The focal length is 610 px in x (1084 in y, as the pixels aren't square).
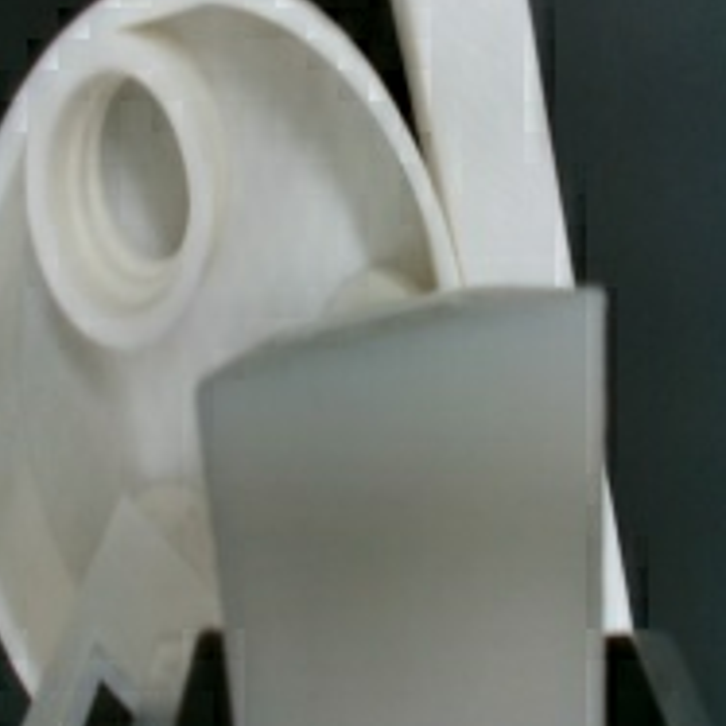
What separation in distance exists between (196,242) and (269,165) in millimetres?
20

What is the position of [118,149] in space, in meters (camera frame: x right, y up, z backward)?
(-0.053, 0.026, -0.133)

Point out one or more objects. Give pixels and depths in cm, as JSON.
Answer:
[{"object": "seat", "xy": [91, 401], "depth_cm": 14.1}, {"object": "blurred leg", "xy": [401, 537], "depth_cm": 6.7}]

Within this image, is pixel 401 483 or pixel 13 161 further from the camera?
pixel 13 161

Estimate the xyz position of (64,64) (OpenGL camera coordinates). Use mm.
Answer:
(-53, 30, -110)

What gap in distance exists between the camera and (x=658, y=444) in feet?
0.535

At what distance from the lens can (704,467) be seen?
0.541ft

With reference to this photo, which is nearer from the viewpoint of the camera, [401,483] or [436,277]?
[401,483]

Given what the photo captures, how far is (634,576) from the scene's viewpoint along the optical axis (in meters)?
0.169

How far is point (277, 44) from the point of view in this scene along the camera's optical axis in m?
0.127

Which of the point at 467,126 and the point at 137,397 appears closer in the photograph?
the point at 467,126

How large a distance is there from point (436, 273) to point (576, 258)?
0.051 meters

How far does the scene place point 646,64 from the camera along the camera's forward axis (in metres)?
0.145

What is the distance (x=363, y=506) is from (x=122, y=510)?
73 millimetres

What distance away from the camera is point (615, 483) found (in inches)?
6.46

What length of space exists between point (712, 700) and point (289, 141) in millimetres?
151

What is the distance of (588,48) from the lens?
0.471 feet

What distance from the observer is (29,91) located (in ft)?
0.360
